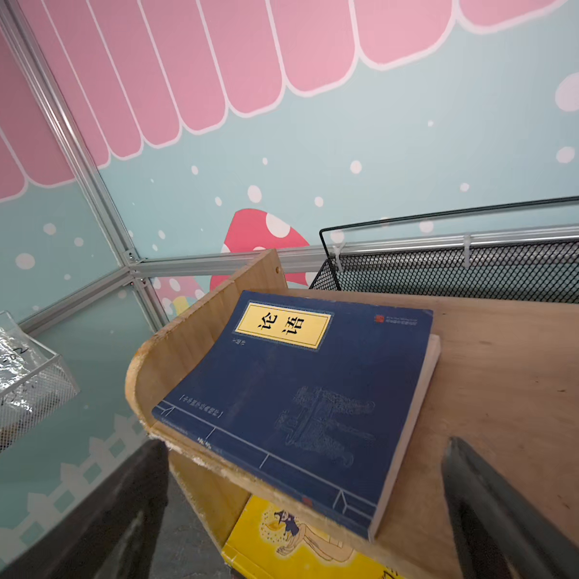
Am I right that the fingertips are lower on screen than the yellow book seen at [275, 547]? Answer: no
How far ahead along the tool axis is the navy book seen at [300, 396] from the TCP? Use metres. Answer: 0.098 m
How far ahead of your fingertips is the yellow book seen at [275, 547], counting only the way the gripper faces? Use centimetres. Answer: 10.2 cm
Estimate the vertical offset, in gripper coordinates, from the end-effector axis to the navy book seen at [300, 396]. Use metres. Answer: down 0.076 m
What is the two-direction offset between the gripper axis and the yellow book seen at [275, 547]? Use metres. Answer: left 0.024 m, down 0.260 m
